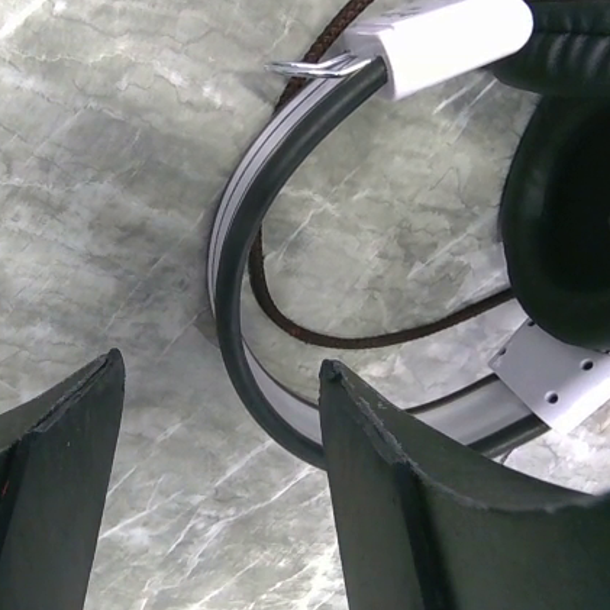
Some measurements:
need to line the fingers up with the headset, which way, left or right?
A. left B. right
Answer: B. right
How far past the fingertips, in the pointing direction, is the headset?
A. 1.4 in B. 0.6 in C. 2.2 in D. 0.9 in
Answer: C. 2.2 in
